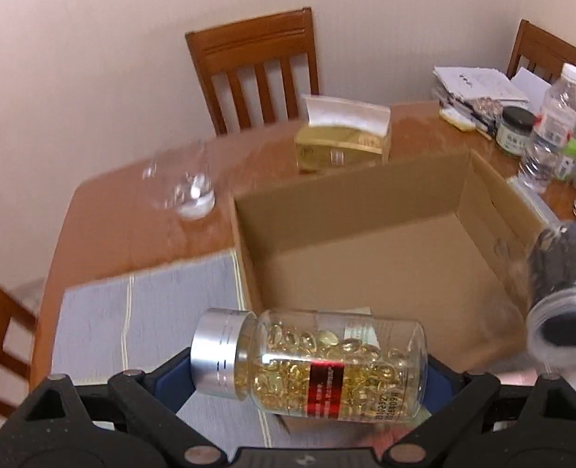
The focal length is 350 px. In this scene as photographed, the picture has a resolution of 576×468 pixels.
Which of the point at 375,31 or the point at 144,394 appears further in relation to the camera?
the point at 375,31

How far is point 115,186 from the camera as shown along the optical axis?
1.917ft

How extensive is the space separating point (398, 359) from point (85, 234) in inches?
21.36

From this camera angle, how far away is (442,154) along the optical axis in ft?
1.166

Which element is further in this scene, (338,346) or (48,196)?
(48,196)

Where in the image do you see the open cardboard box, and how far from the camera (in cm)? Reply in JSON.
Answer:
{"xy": [486, 190], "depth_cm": 34.9}

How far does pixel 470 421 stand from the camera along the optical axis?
0.063 meters

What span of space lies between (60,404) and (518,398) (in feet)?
0.425

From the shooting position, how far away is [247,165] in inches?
22.05

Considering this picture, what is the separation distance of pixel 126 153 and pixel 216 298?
3.344 feet

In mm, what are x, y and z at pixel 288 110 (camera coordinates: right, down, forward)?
(-1, -423, 1143)

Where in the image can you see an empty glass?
(183,184)

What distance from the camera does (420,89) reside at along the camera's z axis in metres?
1.153

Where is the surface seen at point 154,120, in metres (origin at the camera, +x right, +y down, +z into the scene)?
(-0.466, -0.404, 1.116)

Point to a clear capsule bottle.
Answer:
[333, 368]

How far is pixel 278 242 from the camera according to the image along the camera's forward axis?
39.9 cm

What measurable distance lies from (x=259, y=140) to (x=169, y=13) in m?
0.657

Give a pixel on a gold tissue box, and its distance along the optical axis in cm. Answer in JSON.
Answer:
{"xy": [342, 145], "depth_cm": 46.6}

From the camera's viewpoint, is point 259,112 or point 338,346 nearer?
point 338,346

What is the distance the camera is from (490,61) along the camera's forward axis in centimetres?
108.8

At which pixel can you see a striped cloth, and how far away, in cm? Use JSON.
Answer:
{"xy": [140, 312], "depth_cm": 38.2}

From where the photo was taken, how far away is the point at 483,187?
35.4 cm
